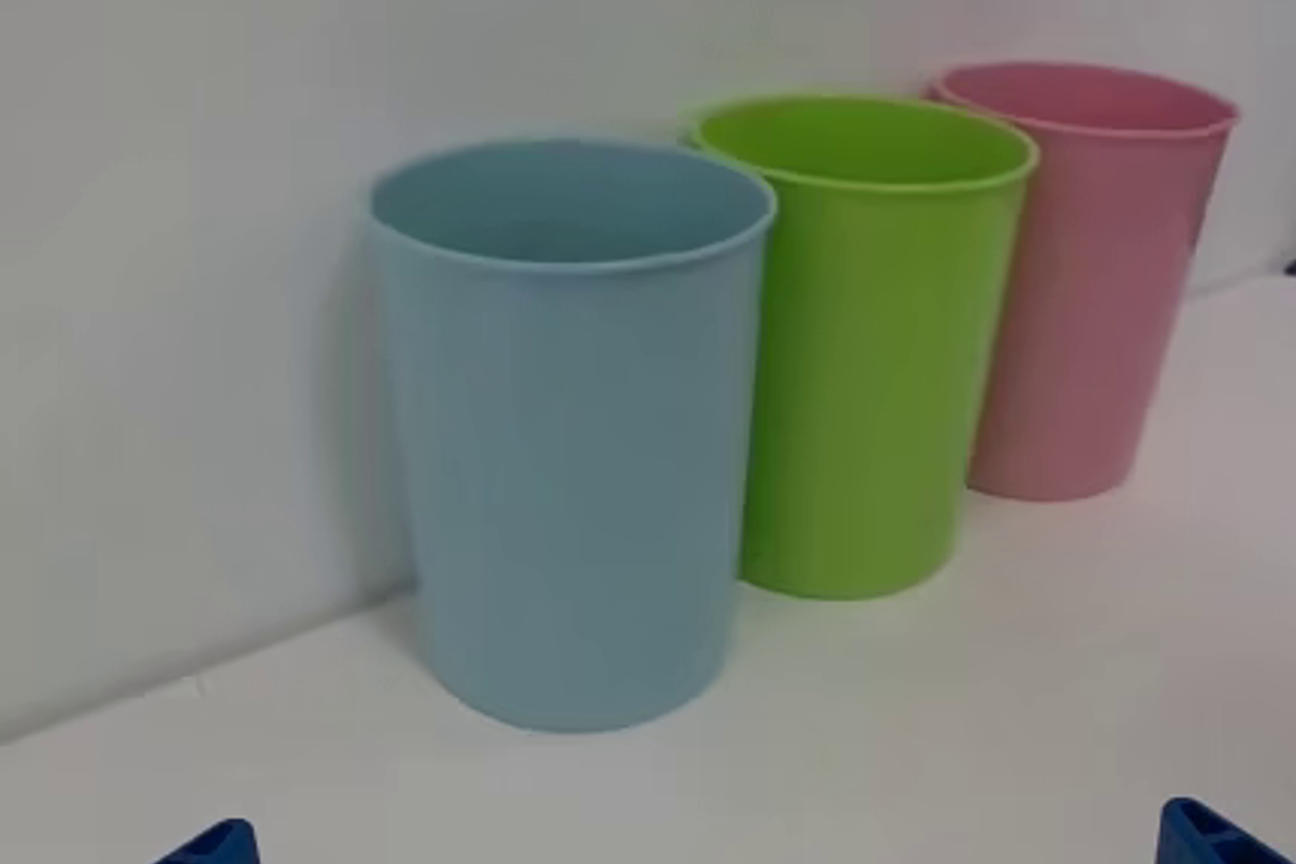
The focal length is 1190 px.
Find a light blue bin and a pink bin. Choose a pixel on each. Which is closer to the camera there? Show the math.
Light blue bin: pixel (572, 379), depth ≈ 43.6 cm
Pink bin: pixel (1116, 212), depth ≈ 61.5 cm
Compare the depths: 43.6 < 61.5
Closer: light blue bin
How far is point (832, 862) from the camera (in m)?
0.480
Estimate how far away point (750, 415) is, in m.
0.527
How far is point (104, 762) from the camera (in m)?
0.508
